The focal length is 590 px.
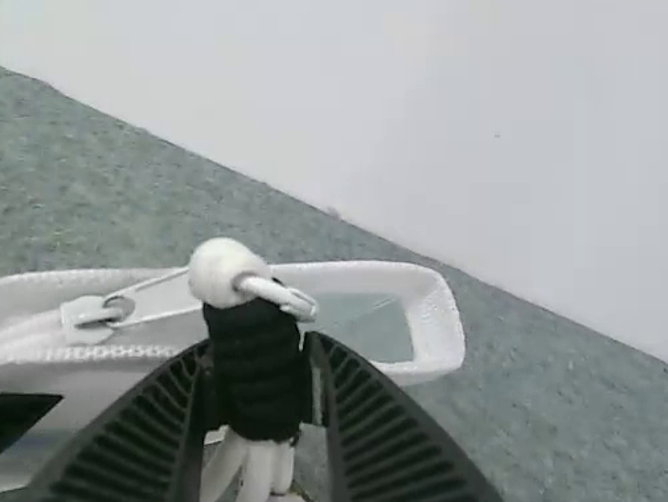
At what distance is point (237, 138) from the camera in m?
0.532

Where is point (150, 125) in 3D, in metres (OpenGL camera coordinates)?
(-0.171, 0.117, -0.545)

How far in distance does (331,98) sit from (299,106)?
0.029 m

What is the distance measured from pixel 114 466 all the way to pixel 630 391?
0.471 m

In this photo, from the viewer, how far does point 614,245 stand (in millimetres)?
491

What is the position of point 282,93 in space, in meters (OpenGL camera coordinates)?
(-0.044, 0.133, -0.498)

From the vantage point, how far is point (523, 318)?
503 millimetres

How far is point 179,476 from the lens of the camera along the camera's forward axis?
0.302 feet

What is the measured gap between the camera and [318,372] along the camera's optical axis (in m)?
0.121

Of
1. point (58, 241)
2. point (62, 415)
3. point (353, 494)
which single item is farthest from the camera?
point (58, 241)

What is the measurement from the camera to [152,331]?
0.157m

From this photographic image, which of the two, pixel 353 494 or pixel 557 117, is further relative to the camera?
pixel 557 117

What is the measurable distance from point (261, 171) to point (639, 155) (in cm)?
30.8

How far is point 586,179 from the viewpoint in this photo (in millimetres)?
469

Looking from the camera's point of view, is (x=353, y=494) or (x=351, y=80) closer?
(x=353, y=494)

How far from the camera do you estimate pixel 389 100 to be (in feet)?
1.566

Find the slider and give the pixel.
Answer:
[89, 315]

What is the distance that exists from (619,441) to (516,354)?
3.43 inches
